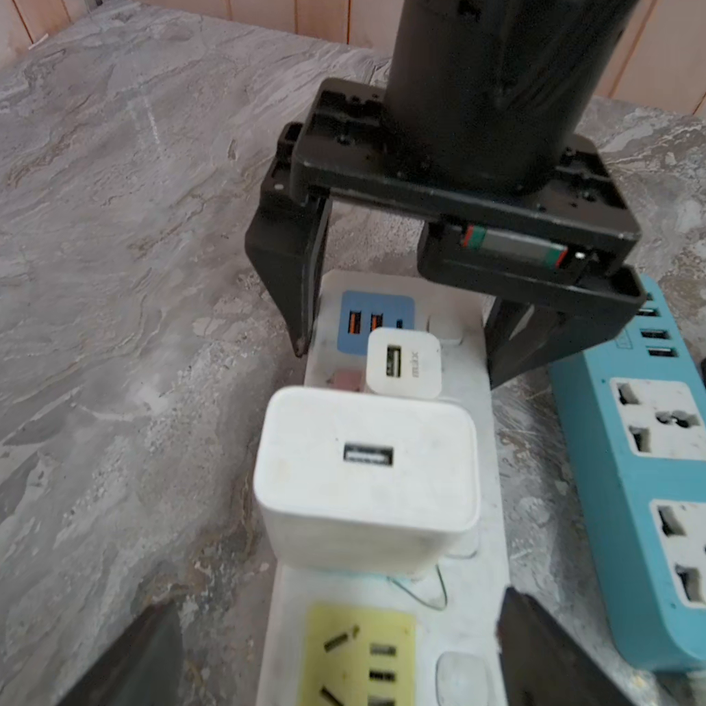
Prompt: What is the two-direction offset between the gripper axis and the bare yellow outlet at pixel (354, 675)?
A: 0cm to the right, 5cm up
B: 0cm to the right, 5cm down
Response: B: 0cm to the right, 5cm down

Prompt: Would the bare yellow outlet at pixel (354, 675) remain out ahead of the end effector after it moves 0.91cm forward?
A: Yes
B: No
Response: A: Yes

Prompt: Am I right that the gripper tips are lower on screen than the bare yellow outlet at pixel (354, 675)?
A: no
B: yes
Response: A: no

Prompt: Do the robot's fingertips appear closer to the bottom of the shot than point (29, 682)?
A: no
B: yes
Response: A: no

